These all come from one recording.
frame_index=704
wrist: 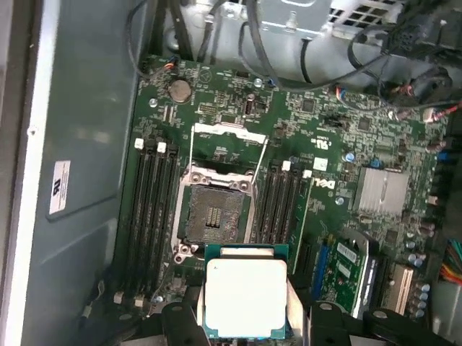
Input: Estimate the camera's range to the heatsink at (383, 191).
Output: Maybe 27.8 cm.
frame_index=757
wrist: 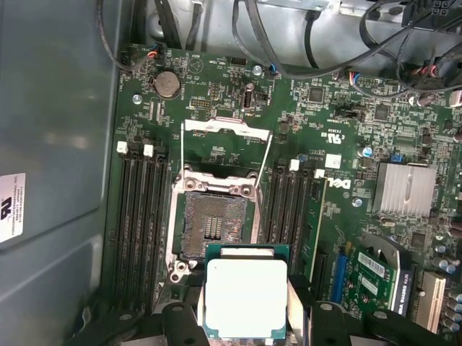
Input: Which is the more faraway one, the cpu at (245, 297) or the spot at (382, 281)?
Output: The spot at (382, 281) is farther.
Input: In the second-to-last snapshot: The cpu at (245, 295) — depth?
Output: It's roughly 14.4 cm from the lens.
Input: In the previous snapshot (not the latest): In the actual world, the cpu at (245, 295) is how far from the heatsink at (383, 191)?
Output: Best guess: 20.0 cm.
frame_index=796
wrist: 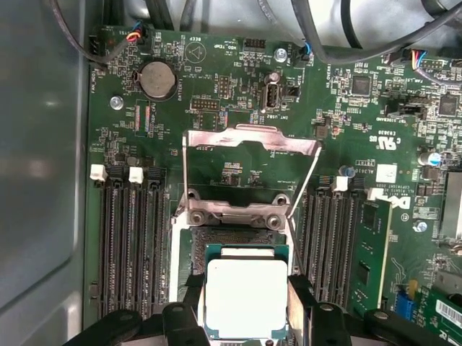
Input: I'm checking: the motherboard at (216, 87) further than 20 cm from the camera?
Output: no
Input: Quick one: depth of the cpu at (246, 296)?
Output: I'd estimate 14.7 cm.
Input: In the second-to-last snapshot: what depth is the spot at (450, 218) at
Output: Maybe 25.6 cm.
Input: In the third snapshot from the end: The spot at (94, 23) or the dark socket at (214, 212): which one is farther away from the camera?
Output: That would be the dark socket at (214, 212).
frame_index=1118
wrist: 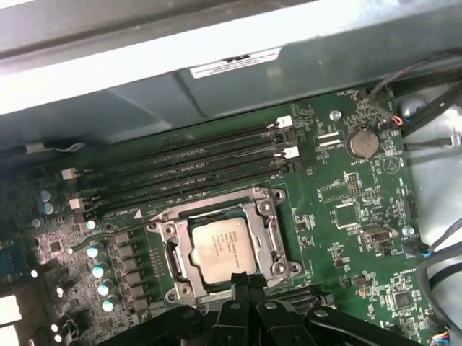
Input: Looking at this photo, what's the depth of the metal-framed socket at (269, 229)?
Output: Approximately 20.7 cm.
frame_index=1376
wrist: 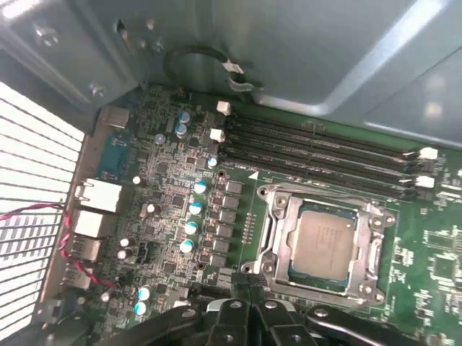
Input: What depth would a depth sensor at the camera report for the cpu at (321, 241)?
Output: It's about 19.9 cm away.
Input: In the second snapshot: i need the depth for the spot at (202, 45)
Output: Approximately 25.0 cm.
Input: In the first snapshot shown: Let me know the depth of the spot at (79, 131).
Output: 17.9 cm.
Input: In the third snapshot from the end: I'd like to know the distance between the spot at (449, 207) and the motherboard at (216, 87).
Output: roughly 16.8 cm
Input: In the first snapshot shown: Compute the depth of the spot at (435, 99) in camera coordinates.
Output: Maybe 27.9 cm.
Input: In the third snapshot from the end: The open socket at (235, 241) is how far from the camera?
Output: Close to 16.8 cm.
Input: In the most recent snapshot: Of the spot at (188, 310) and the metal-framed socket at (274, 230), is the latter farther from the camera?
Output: yes
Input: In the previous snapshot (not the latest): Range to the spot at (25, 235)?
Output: Depth: 21.3 cm.
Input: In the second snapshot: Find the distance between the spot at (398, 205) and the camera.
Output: That's 24.1 cm.
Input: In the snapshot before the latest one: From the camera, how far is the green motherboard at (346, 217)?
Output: About 21.3 cm from the camera.
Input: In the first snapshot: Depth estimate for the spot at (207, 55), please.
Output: The spot at (207, 55) sits about 28.6 cm away.
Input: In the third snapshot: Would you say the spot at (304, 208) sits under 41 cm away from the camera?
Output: yes
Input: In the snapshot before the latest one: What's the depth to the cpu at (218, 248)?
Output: I'd estimate 20.5 cm.
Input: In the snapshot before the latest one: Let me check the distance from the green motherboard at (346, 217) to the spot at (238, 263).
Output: Close to 8.7 cm.
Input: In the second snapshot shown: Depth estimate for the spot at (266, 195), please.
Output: I'd estimate 24.7 cm.
